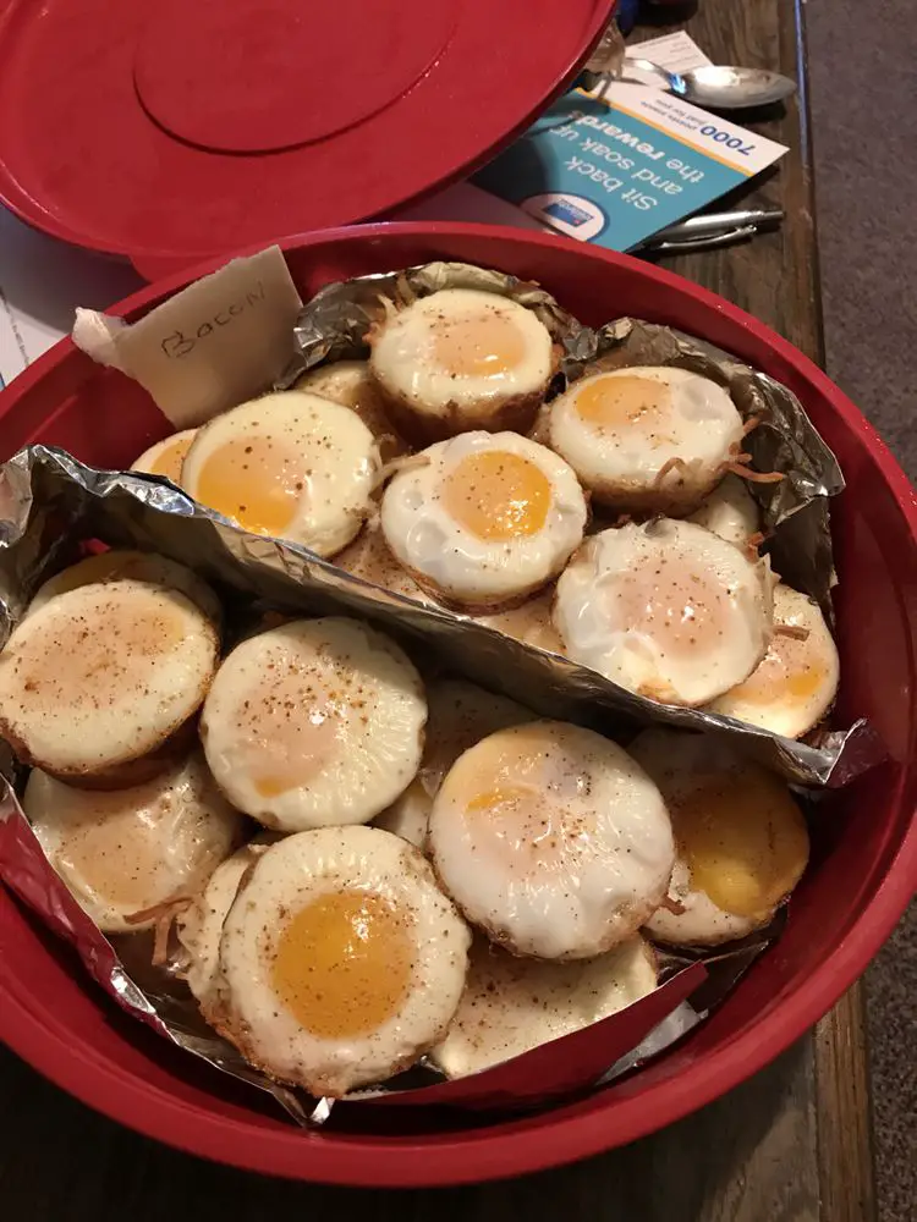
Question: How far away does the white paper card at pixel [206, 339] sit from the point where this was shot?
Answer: I'd say 47.6 centimetres.

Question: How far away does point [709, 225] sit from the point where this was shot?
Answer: I'd say 57.2 centimetres.

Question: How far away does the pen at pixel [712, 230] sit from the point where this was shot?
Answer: I'd say 57.3 centimetres.

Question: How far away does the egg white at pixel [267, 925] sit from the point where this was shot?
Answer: I'd say 37.6 centimetres.

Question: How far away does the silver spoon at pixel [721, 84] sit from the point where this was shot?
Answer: I'd say 61.2 centimetres.

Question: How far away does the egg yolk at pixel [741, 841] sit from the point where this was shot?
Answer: I'd say 40.8 centimetres.

